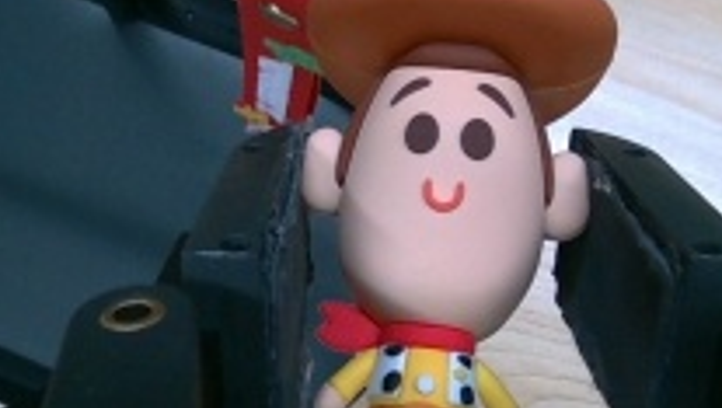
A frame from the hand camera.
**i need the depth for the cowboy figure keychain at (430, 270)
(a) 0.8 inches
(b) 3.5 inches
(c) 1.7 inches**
b

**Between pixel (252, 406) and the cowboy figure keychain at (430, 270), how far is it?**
1.0 inches

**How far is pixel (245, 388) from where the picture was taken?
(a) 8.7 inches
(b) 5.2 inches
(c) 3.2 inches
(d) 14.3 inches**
c

